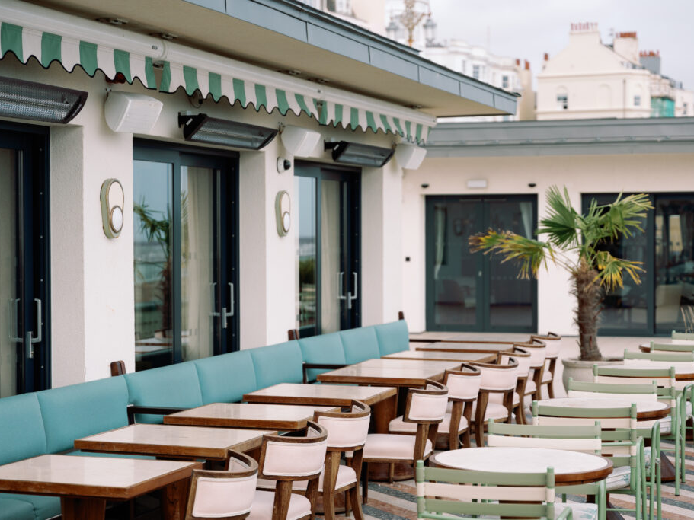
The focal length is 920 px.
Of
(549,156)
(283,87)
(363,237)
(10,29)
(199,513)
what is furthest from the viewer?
(549,156)

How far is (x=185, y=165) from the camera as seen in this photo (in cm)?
763

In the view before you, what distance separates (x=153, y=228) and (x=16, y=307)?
1.52 metres

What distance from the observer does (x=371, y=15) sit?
1683 cm

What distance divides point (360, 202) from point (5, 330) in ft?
18.3

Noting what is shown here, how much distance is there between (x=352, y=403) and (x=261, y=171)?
3220 mm

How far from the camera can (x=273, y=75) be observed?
7.32m

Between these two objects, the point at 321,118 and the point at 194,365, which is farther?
the point at 321,118

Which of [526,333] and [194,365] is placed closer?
[194,365]

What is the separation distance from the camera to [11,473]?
158 inches

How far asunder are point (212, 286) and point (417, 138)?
11.5ft

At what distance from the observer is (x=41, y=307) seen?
6.04 m

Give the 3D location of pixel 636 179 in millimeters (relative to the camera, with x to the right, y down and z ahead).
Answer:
(4789, -1336, 15199)

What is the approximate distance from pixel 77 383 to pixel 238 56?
114 inches

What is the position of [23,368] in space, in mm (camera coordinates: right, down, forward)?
(-2104, 708, 5928)

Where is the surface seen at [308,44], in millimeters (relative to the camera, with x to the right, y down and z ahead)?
(-279, -1580, 6708)

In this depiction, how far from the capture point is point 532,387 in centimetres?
874

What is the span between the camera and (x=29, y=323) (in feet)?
19.6

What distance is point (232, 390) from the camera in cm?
689

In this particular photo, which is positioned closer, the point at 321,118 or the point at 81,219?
the point at 81,219

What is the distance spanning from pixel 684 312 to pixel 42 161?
1211cm

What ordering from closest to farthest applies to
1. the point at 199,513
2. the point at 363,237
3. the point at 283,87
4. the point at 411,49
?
the point at 199,513 → the point at 283,87 → the point at 411,49 → the point at 363,237

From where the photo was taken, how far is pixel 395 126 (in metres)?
9.54
